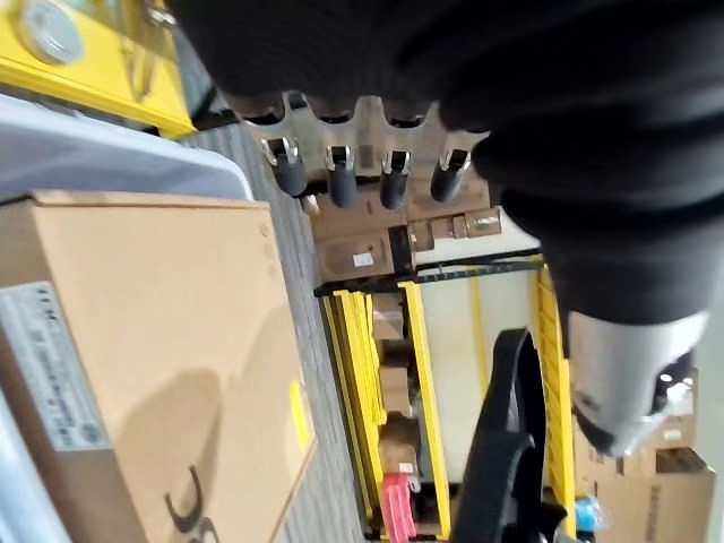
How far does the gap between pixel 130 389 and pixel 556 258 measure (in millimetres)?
281

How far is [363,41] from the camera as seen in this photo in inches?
2.19

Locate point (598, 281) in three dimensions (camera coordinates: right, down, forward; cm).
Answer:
(4.1, -0.2, 6.3)

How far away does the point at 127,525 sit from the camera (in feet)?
0.807

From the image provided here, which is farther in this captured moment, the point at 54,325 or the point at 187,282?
the point at 187,282

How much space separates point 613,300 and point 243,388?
1.253 feet

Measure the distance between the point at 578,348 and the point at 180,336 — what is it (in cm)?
30.3

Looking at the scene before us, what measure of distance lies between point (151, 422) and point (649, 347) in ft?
0.985

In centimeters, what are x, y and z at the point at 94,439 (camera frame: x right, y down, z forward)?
(-18.2, 9.7, 23.2)

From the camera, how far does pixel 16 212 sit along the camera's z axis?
0.671ft

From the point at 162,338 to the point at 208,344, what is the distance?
58 mm

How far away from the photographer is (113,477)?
0.782ft

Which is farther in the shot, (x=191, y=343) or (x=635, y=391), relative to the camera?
(x=191, y=343)

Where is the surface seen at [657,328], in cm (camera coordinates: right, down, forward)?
(5.3, 0.7, 6.5)

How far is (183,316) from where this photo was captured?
1.004ft

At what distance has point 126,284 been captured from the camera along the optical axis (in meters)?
0.251

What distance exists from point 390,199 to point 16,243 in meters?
0.219

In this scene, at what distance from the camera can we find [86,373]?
222 mm

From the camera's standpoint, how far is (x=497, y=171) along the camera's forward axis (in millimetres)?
63

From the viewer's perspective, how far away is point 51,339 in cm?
21.7

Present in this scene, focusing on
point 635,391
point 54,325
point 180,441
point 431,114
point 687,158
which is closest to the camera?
point 687,158

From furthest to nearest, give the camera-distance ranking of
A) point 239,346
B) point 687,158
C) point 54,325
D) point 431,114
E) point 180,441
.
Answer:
1. point 239,346
2. point 180,441
3. point 54,325
4. point 431,114
5. point 687,158

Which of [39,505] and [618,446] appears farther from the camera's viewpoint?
[39,505]
